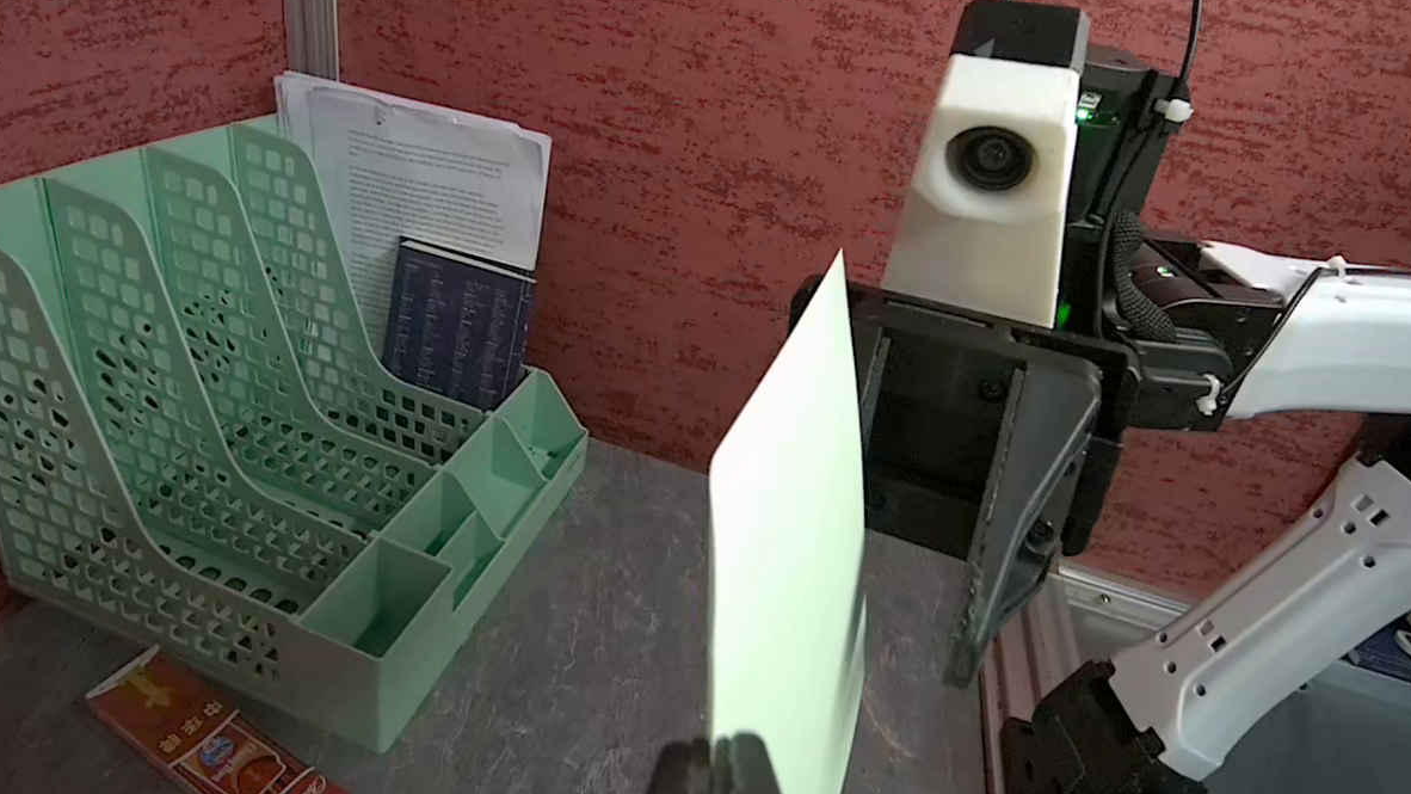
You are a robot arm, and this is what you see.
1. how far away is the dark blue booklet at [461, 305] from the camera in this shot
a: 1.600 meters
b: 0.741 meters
b
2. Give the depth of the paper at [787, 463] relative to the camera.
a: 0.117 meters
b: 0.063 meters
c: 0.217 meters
a
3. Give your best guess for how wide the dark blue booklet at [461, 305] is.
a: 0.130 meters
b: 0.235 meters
a
